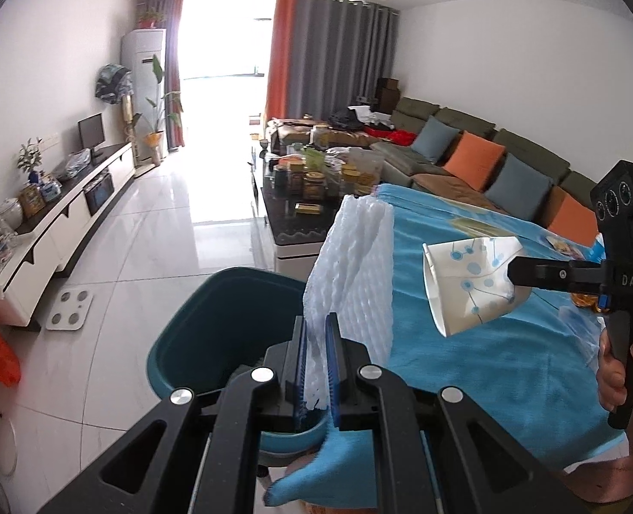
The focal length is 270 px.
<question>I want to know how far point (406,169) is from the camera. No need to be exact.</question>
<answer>1.8 m</answer>
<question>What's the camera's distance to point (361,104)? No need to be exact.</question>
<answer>3.2 m</answer>
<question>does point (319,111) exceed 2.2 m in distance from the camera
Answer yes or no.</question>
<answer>yes</answer>
